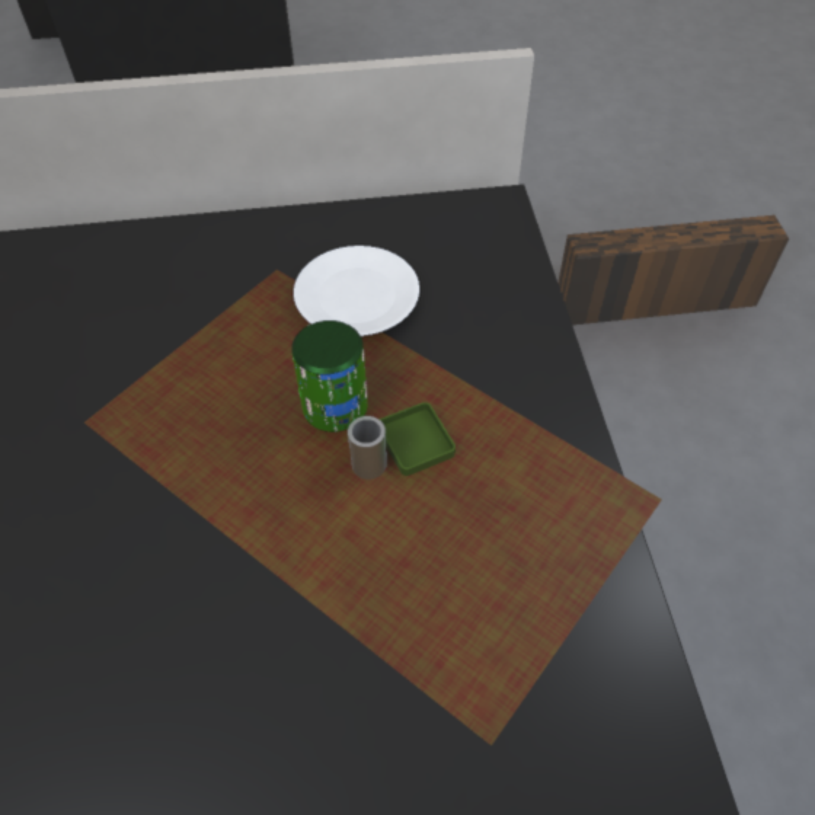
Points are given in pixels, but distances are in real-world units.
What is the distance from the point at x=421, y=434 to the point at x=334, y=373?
13.6 centimetres
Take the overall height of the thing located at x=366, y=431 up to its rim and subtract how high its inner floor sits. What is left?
5.5 centimetres
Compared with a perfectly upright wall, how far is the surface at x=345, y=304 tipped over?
90 deg
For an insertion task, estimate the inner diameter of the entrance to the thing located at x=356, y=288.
14.8 centimetres
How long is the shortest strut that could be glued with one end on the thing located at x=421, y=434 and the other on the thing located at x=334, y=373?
2.1 centimetres
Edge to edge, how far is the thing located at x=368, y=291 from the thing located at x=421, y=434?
11.8 centimetres
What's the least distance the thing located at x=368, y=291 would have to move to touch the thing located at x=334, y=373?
6.1 centimetres
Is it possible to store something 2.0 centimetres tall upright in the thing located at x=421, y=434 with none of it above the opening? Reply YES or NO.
NO
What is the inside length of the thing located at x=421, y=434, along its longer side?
6.8 centimetres
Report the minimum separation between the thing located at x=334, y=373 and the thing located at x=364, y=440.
3.2 centimetres
